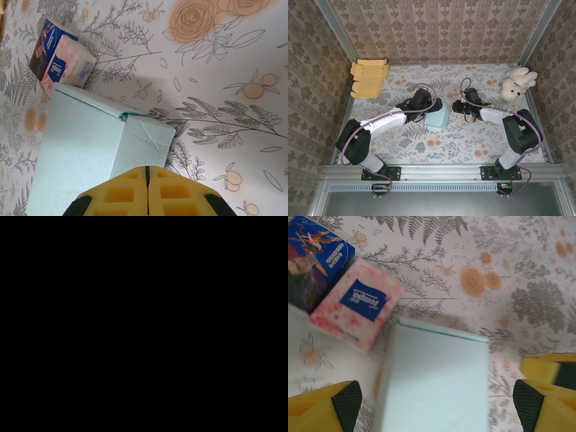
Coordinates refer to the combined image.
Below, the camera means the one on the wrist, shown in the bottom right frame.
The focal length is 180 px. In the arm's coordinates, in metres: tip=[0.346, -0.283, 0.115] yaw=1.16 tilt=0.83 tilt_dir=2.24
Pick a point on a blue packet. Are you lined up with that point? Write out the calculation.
Blue packet: at (314, 261)
Where the gripper would land if it went straight down: (405, 382)
Offset right in the picture ~ -0.077 m
Offset up in the picture ~ 0.097 m
Picture right, in the arm's axes = (cos(yaw), sin(yaw)) = (cos(1.16), sin(1.16)) = (0.399, 0.917)
Picture up, in the arm's axes = (-sin(yaw), cos(yaw)) = (-0.917, 0.399)
Move = offset right * picture right + offset up * picture up = -0.077 * (0.399, 0.917) + 0.097 * (-0.917, 0.399) = (-0.120, -0.032) m
Goal = tip + move = (0.346, -0.283) + (-0.120, -0.032) = (0.226, -0.315) m
Distance to move = sqrt((-0.120)**2 + (-0.032)**2) = 0.124 m
Lined up (within 0.02 m)? 0.124 >= 0.02, so no
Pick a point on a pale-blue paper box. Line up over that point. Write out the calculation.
Pale-blue paper box: at (436, 382)
Where the gripper would land if it went straight down: (405, 382)
Offset right in the picture ~ 0.028 m
Offset up in the picture ~ -0.002 m
Picture right, in the arm's axes = (cos(yaw), sin(yaw)) = (cos(1.16), sin(1.16)) = (0.399, 0.917)
Picture up, in the arm's axes = (-sin(yaw), cos(yaw)) = (-0.917, 0.399)
Move = offset right * picture right + offset up * picture up = 0.028 * (0.399, 0.917) + (-0.002) * (-0.917, 0.399) = (0.013, 0.025) m
Goal = tip + move = (0.346, -0.283) + (0.013, 0.025) = (0.359, -0.258) m
Distance to move = sqrt(0.013**2 + 0.025**2) = 0.028 m
Lined up before the move (within 0.02 m)? 0.028 >= 0.02, so no
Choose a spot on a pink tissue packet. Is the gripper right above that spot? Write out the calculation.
Pink tissue packet: at (355, 310)
Where the gripper would land if it went straight down: (405, 382)
Offset right in the picture ~ -0.043 m
Offset up in the picture ~ 0.059 m
Picture right, in the arm's axes = (cos(yaw), sin(yaw)) = (cos(1.16), sin(1.16)) = (0.399, 0.917)
Picture up, in the arm's axes = (-sin(yaw), cos(yaw)) = (-0.917, 0.399)
Move = offset right * picture right + offset up * picture up = -0.043 * (0.399, 0.917) + 0.059 * (-0.917, 0.399) = (-0.071, -0.016) m
Goal = tip + move = (0.346, -0.283) + (-0.071, -0.016) = (0.275, -0.299) m
Distance to move = sqrt((-0.071)**2 + (-0.016)**2) = 0.073 m
Lined up (within 0.02 m)? 0.073 >= 0.02, so no
